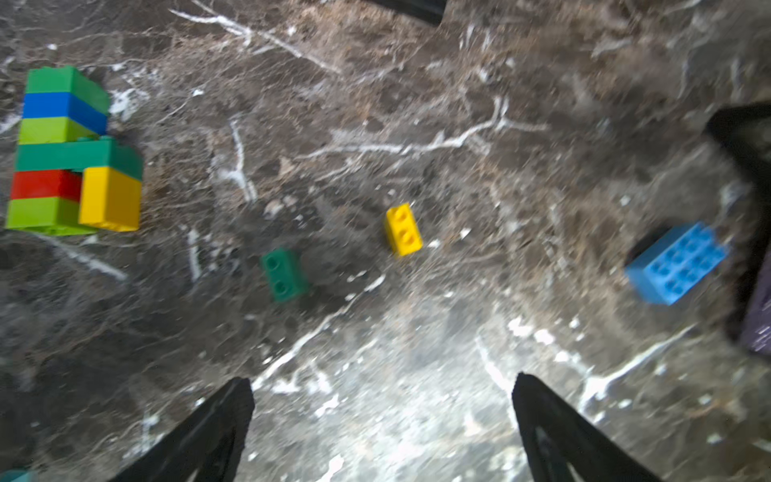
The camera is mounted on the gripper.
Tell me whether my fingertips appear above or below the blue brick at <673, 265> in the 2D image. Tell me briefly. In the 2D image, the fingertips are below the blue brick at <673, 265>.
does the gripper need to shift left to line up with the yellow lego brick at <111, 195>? yes
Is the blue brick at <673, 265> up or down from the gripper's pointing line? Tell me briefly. It's down.
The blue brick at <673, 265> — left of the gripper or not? no
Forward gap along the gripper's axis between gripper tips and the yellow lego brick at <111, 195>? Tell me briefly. Approximately 12.4 cm.
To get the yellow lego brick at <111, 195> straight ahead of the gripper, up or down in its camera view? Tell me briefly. Up, as the camera sees it.
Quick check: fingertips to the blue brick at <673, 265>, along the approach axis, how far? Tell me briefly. 11.8 cm forward.
